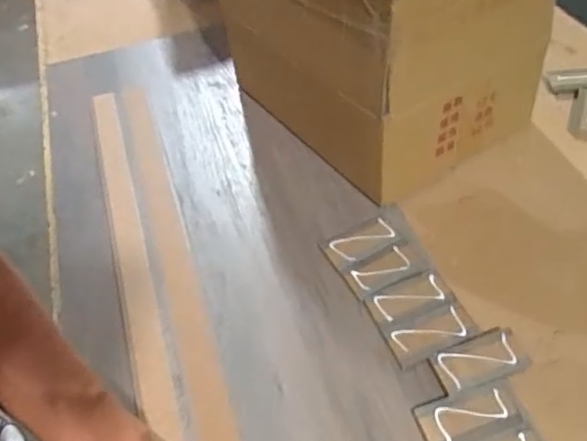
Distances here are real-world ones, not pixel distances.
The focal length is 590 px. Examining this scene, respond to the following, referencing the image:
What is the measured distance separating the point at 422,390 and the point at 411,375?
0.052 feet

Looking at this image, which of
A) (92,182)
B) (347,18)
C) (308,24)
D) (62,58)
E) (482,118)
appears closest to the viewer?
(347,18)

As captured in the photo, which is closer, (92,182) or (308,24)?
(308,24)

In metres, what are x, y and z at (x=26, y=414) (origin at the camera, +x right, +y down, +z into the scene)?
(-0.173, 0.126, 0.397)

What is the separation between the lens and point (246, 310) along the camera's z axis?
57.7cm

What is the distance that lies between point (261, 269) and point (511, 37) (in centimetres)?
35.2

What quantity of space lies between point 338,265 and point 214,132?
277 mm

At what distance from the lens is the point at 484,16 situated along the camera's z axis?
553 mm

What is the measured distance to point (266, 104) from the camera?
2.532ft

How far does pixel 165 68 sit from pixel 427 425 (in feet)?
2.063

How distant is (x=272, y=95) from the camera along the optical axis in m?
0.739

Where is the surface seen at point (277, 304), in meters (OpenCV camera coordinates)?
(-0.015, 0.081, 0.580)

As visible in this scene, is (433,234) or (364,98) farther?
(433,234)

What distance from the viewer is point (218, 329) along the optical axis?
568 millimetres

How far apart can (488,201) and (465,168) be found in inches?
2.07

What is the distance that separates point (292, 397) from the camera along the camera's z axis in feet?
1.725

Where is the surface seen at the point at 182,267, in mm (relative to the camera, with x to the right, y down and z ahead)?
(-122, 51, 660)

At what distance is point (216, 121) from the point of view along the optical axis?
79.2 cm

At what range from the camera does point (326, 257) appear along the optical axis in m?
0.615

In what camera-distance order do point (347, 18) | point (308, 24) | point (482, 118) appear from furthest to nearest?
1. point (482, 118)
2. point (308, 24)
3. point (347, 18)

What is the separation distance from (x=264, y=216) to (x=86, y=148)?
28.1 cm

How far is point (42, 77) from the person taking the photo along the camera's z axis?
2.957 feet

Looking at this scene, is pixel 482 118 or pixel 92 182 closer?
pixel 482 118
